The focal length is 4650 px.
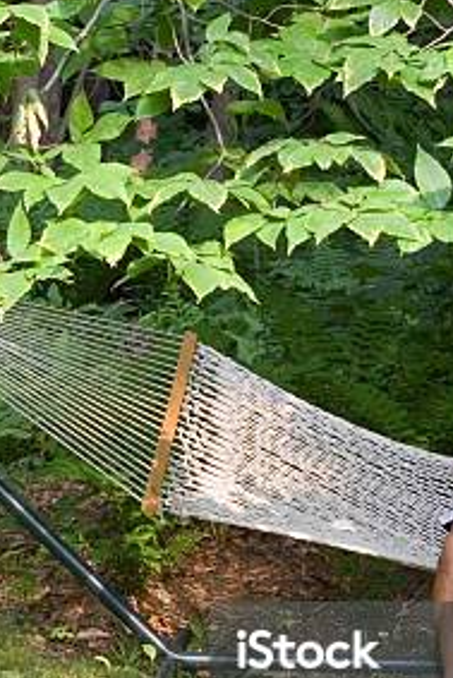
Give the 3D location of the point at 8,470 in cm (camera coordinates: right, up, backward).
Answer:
(-56, -34, -1195)

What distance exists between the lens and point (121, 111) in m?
8.58

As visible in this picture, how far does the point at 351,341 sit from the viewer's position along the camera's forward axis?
11771mm

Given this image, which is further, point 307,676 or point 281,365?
point 281,365

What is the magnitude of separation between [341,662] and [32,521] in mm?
897

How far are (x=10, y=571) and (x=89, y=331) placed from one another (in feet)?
7.06

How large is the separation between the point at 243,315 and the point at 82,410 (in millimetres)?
2813

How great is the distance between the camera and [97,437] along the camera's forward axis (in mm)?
9028

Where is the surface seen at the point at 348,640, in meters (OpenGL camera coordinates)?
(0.27, -0.68, -10.40)

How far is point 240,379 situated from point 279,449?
0.16 m

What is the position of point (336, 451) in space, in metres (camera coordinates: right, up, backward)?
(0.22, -0.23, -9.29)

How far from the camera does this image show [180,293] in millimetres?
12963

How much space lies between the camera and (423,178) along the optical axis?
776cm

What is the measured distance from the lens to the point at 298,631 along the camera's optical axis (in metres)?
10.5

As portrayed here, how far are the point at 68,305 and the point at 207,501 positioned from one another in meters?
5.28

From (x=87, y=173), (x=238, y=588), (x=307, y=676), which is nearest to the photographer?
(x=87, y=173)

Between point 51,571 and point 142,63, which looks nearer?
point 142,63

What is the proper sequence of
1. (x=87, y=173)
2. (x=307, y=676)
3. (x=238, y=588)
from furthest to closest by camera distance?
(x=238, y=588) > (x=307, y=676) > (x=87, y=173)

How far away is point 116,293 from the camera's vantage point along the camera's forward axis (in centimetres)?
1595

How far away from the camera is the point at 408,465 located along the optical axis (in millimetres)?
9468

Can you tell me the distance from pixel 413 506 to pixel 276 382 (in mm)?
2040

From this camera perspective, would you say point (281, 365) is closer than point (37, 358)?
No

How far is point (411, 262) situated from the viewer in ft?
40.5
